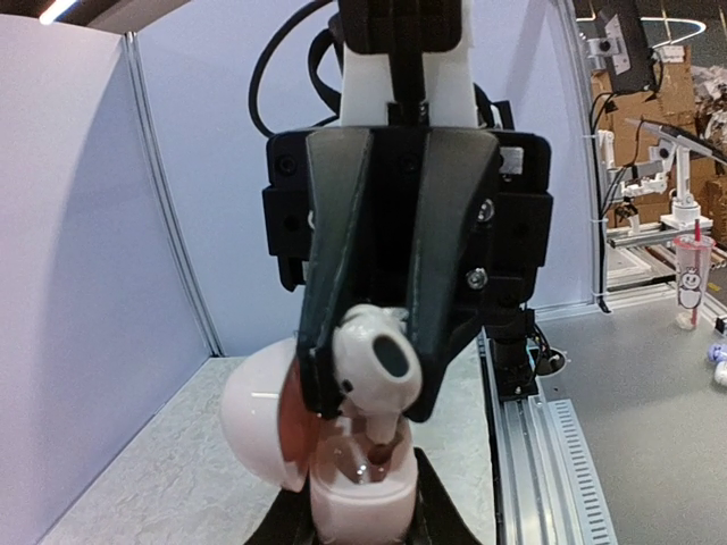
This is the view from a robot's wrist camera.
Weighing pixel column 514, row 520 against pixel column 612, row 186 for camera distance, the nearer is pixel column 514, row 520.
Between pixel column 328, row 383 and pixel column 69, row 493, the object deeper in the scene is pixel column 69, row 493.
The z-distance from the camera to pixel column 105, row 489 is 51.9 cm.
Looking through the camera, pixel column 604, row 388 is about 53.0 cm away.
